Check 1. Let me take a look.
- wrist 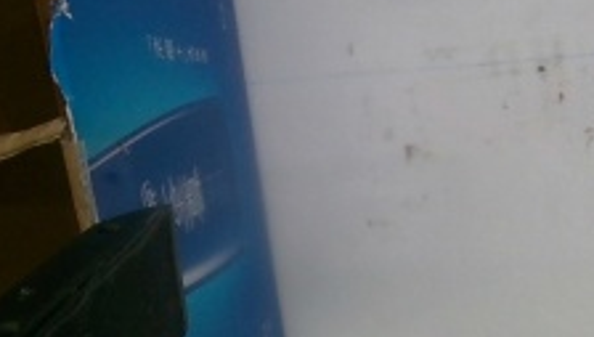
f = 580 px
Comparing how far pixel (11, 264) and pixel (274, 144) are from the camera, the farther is pixel (274, 144).
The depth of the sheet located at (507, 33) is 10.7 inches.
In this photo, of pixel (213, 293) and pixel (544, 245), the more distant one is pixel (544, 245).
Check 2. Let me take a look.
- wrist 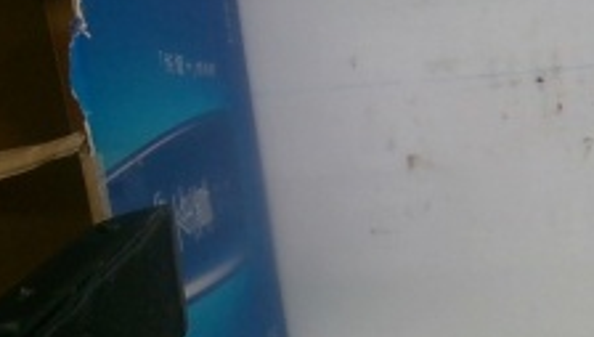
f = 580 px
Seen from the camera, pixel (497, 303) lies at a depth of 11.7 inches.
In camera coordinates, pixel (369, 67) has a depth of 11.5 inches.
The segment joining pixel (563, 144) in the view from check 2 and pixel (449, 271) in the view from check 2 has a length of 3.5 inches.
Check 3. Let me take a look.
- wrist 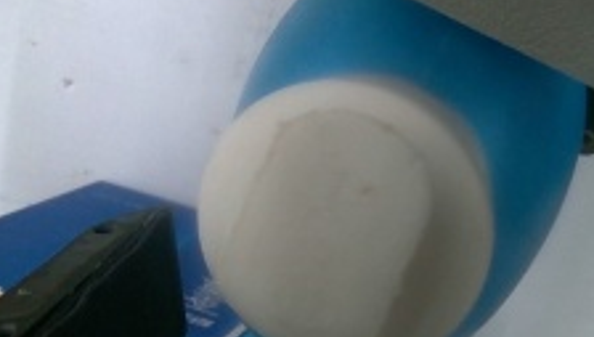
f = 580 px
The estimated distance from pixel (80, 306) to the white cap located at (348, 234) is 2.0 inches.
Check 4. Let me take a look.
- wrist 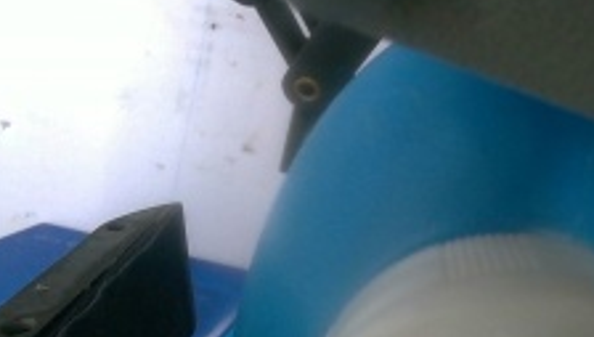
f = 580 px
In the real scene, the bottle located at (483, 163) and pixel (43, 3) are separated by 14.6 inches, point to point.
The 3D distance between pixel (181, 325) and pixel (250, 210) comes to 11.0 inches.
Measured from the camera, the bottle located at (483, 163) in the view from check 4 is 2.5 inches away.
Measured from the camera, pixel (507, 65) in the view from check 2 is 11.0 inches away.
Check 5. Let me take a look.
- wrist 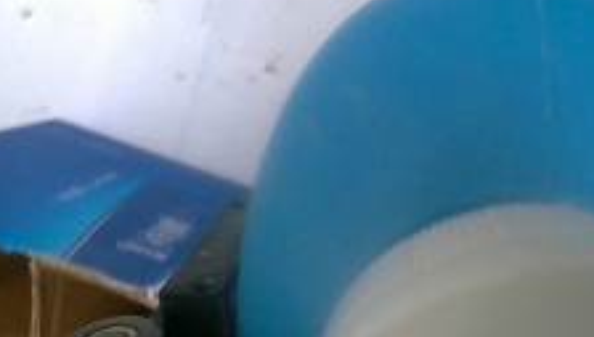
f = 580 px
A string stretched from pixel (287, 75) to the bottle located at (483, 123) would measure 11.6 inches.
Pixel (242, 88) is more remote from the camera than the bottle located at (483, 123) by 11.6 inches.
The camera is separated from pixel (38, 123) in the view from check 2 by 11.6 inches.
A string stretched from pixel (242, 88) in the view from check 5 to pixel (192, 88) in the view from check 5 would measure 1.3 inches.
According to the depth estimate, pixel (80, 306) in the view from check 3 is 3.3 inches from the camera.
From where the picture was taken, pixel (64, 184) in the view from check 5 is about 12.0 inches away.
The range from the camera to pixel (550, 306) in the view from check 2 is 11.5 inches.
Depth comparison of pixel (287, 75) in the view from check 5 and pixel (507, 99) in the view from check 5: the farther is pixel (287, 75) in the view from check 5.
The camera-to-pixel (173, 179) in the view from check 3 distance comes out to 15.6 inches.
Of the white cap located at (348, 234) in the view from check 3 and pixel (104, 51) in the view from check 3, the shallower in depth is the white cap located at (348, 234) in the view from check 3.
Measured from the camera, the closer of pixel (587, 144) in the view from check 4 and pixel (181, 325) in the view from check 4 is pixel (587, 144) in the view from check 4.
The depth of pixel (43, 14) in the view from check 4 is 14.9 inches.
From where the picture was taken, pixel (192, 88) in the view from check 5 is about 15.0 inches away.
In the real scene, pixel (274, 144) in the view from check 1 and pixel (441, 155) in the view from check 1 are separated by 3.4 inches, point to point.
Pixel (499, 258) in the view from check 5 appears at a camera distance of 2.4 inches.
